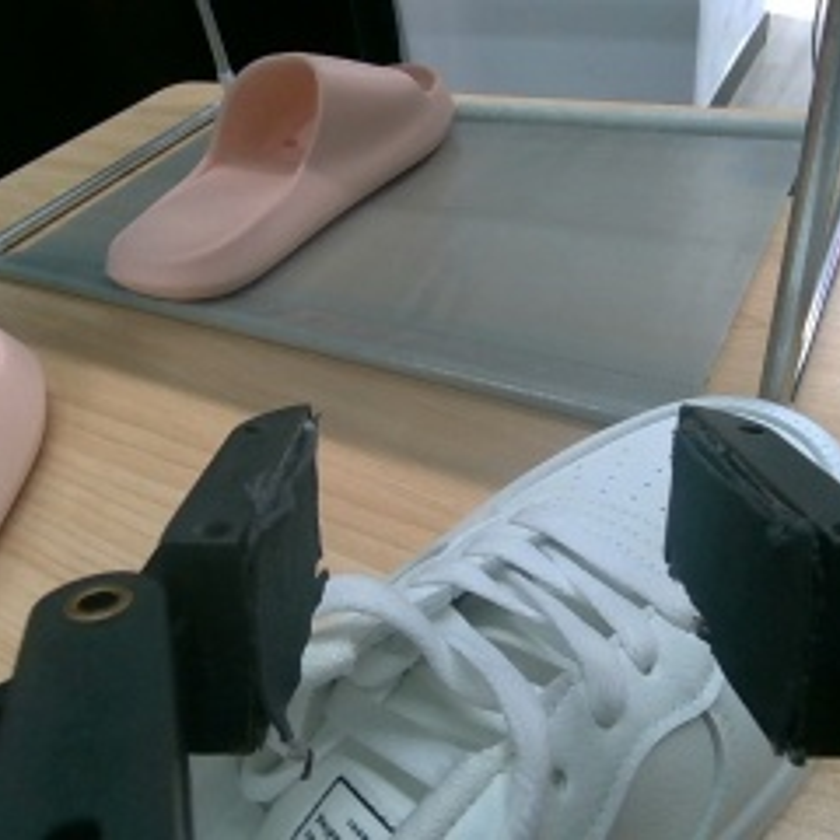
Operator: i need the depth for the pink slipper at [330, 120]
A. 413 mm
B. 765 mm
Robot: A
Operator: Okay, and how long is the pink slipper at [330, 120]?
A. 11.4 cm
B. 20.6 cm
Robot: B
